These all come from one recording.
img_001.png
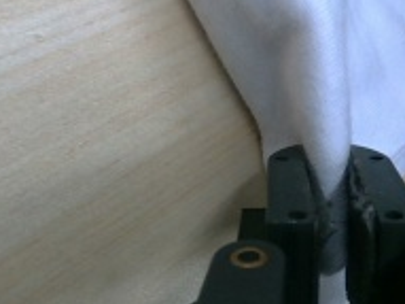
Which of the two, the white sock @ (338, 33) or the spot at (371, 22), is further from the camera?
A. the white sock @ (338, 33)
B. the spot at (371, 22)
B

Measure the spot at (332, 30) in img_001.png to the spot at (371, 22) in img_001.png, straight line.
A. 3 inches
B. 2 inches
B

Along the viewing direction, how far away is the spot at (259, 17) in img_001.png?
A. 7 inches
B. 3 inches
B

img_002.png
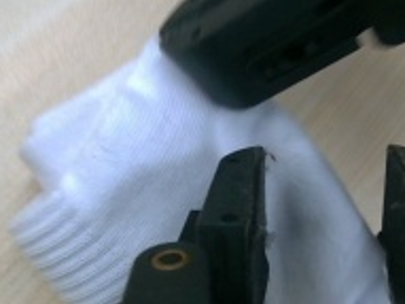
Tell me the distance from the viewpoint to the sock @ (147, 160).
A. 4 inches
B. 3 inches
A

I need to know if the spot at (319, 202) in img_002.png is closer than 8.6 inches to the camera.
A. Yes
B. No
A

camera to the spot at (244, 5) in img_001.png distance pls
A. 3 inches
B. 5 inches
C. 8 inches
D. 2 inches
A

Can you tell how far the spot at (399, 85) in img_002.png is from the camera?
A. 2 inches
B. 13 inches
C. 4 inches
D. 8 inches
D

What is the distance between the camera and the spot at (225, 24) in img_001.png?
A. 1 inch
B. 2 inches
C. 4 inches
C

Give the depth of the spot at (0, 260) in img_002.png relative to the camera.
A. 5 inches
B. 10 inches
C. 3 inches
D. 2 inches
A

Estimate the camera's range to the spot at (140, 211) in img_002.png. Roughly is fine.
4 inches

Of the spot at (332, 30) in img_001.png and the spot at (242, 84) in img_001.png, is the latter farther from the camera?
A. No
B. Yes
B

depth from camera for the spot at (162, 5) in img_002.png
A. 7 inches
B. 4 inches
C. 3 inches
A

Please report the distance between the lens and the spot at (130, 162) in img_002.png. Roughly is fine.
4 inches

